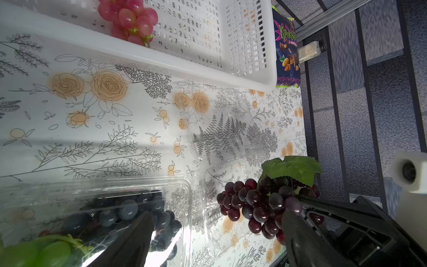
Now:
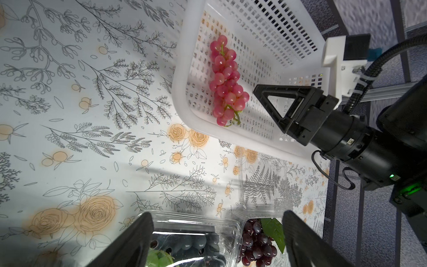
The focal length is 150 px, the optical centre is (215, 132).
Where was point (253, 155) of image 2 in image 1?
[203, 103]
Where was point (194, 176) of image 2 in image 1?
[117, 139]
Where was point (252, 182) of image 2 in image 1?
[211, 134]
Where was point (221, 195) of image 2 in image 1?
[169, 155]
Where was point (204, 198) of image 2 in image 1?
[144, 163]
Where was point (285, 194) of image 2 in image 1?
[257, 140]
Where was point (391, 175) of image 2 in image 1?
moved
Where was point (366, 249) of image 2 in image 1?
[351, 173]
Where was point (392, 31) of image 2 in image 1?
out of view
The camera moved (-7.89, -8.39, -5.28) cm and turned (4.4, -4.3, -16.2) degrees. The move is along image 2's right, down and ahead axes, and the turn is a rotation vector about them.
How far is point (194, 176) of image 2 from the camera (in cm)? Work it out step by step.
In image 1: (117, 139)
Lens distortion: small
With the camera's turn undone = (117, 139) rotated by (-4.4, 4.3, 16.2) degrees = (133, 125)
Disparity in x = 133 - 194 = -61 px
Pixels from centre = 133 - 215 = -82 px
Depth = (focal length · move right - pixels from centre · move ahead) / disparity = (150 · (-7.89) - (-82) · (-5.28)) / (-61) = (-1183.5 - 432.96) / (-61) = -1616.46 / (-61) = 26.5 cm
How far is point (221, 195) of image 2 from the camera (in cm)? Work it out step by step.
In image 1: (169, 155)
Lens distortion: small, but non-square pixels can throw off triangulation
Estimated depth ≈ 30.4 cm
